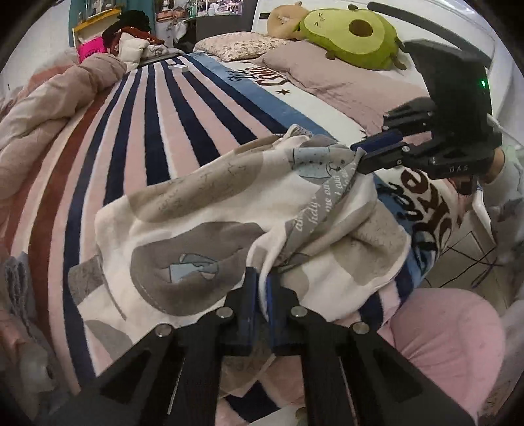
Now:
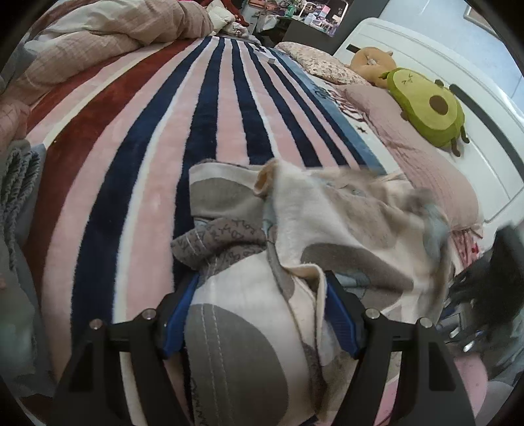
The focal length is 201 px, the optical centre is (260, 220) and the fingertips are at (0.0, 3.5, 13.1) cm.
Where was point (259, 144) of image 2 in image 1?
[159, 171]
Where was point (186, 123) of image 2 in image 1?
[103, 185]
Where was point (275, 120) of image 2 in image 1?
[176, 137]
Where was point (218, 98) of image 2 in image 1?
[127, 144]
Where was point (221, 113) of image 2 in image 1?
[128, 159]
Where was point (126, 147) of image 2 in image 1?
[69, 229]
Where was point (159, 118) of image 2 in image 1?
[85, 191]
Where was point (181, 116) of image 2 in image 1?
[100, 180]
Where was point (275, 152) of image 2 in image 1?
[171, 172]
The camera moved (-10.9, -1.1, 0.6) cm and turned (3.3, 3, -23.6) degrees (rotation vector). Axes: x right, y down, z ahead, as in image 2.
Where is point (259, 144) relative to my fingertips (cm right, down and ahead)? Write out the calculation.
Same point in image 1: (159, 171)
Lens distortion: too large to triangulate
Depth ≈ 22.3 cm
Right of the camera ≈ -0.1 cm
Down from the camera ≈ -8.9 cm
Offset = (right, down, depth) - fingertips = (-0.1, -8.9, 22.3) - (0.0, 3.5, 13.1) = (-0.1, -12.4, 9.2) cm
Between the fingers? no
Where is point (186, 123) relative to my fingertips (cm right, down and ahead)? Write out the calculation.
Same point in image 1: (103, 185)
Lens distortion: too large to triangulate
Depth ≈ 20.2 cm
Right of the camera ≈ -8.6 cm
Down from the camera ≈ -11.3 cm
Offset = (right, down, depth) - fingertips = (-8.6, -11.3, 20.2) - (0.0, 3.5, 13.1) = (-8.6, -14.8, 7.1) cm
Between the fingers? no
